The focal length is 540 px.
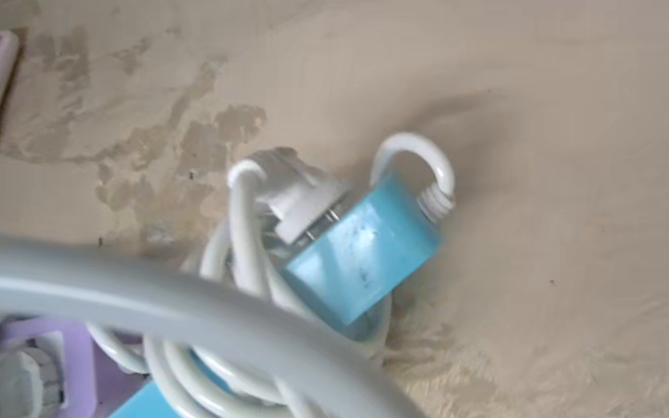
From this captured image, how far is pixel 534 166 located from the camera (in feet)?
0.771

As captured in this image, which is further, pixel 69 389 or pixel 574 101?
pixel 69 389

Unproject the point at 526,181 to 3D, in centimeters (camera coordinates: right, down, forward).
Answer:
(8.8, -1.2, 23.5)

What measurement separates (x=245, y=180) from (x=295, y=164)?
30 mm

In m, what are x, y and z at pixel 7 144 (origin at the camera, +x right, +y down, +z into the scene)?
(-0.222, -0.041, 0.464)

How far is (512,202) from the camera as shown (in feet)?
0.774

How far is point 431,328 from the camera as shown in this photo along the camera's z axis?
0.786ft

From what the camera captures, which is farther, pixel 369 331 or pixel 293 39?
pixel 293 39

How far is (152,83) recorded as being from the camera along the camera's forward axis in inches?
15.76

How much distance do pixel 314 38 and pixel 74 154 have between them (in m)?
0.187

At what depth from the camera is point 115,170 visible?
39.2 centimetres

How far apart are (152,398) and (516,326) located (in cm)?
14.3

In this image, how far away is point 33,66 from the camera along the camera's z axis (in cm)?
48.1

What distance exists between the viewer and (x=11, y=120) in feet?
1.550

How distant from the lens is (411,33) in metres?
0.298

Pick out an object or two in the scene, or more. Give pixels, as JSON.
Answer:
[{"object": "white cord", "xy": [208, 297]}]

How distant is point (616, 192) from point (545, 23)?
92mm

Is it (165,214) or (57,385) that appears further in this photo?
(165,214)
